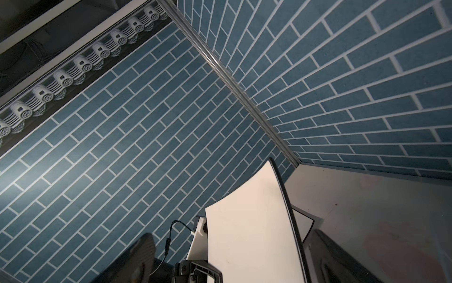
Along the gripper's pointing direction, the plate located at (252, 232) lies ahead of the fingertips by 5.8 centimetres.
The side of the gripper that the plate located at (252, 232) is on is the right.
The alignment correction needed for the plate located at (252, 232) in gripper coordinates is 2.7 centimetres right and 7.2 centimetres down.
